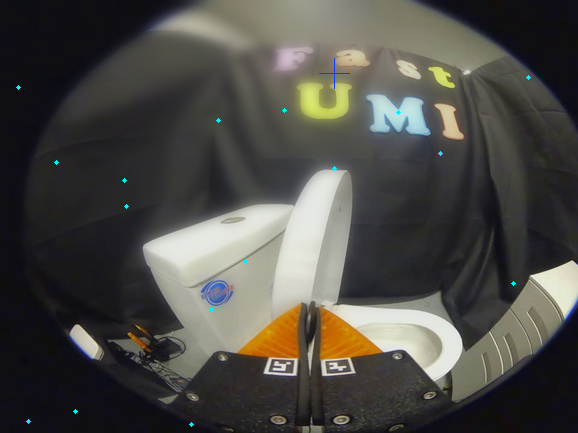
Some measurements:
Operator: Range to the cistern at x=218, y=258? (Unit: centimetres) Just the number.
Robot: 22.4
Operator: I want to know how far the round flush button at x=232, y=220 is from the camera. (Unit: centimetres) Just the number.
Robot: 34.4
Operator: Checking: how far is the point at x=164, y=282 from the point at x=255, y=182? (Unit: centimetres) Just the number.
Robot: 92.4
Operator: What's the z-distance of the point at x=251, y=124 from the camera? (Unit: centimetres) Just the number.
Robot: 103.5
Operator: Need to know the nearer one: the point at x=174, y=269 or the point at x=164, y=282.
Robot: point at x=174, y=269
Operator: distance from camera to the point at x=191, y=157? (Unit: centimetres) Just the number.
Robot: 92.3
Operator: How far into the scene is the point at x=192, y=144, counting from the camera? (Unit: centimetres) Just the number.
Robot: 91.9
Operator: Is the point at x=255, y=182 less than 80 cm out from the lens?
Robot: Nope
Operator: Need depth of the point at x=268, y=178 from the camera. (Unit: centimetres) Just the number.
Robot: 107.5
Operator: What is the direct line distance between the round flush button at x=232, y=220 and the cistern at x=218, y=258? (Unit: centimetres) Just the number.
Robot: 13.0
